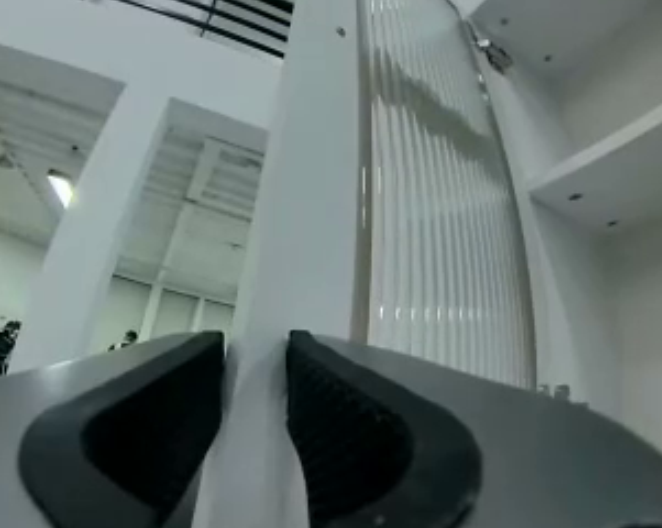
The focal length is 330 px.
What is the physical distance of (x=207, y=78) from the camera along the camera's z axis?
1.301 meters

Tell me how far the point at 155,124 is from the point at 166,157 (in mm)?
863

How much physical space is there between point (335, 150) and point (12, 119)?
9.889ft

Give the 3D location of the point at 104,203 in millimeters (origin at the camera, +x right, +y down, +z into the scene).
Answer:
(-810, -184, 1013)

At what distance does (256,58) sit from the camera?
4.764ft

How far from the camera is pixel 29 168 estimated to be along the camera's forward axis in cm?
228.7

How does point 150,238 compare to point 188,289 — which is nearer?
point 150,238

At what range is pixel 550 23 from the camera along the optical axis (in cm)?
41.1

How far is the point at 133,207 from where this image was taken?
1.174 metres

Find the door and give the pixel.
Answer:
(432,199)

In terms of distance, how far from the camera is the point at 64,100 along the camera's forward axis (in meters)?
1.525

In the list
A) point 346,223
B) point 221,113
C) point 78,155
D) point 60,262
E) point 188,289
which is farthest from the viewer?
point 188,289

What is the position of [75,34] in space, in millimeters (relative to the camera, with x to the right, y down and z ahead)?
(-1152, -1007, 985)

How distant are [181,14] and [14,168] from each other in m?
2.393

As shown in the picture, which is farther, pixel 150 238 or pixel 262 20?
pixel 150 238

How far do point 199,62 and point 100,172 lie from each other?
0.731 m

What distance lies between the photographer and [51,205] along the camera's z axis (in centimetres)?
301.1

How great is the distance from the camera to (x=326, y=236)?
5.38 inches
